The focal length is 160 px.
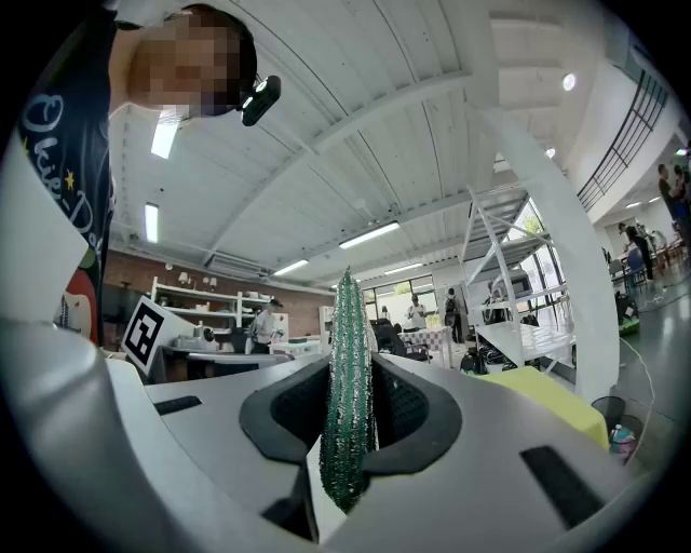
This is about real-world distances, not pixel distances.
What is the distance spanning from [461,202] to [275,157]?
2.950 metres

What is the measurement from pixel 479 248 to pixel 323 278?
4.769 metres

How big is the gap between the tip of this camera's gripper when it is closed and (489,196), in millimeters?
1679

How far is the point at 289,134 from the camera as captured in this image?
1260mm

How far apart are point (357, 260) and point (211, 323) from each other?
15.022ft

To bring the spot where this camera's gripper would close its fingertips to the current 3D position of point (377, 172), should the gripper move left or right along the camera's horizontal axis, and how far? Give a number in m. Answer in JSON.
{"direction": "right", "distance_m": 0.348}

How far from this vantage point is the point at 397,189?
2396 millimetres

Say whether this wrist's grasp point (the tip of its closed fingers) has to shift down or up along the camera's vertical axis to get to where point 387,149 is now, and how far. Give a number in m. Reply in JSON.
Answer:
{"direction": "up", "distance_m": 1.615}

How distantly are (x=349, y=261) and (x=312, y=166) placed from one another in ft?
11.297

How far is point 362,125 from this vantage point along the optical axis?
1232mm

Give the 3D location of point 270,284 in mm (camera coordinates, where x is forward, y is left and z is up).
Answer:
(5006, 2712, -301)

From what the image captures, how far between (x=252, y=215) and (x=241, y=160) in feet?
3.759

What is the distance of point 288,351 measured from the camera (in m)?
2.472

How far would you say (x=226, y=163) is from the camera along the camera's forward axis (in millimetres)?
1502

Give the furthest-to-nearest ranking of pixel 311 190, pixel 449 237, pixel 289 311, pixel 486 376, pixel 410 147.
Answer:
1. pixel 289 311
2. pixel 449 237
3. pixel 311 190
4. pixel 410 147
5. pixel 486 376

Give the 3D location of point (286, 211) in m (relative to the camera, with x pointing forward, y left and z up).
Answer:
(2.624, 1.161, 1.126)

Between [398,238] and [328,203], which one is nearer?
[328,203]

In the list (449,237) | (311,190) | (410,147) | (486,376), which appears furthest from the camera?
(449,237)

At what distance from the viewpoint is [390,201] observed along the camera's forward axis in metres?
2.655

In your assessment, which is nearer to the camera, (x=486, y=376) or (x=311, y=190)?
(x=486, y=376)

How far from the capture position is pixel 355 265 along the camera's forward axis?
213.82 inches

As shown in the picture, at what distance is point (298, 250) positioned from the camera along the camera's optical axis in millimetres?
3954

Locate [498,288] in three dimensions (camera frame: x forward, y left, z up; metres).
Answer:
(1.191, -1.321, -0.123)

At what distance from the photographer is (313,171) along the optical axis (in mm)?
1949

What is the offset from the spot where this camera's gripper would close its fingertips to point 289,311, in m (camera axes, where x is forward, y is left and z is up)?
(5.260, 2.183, -1.203)

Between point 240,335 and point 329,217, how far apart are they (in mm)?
3396
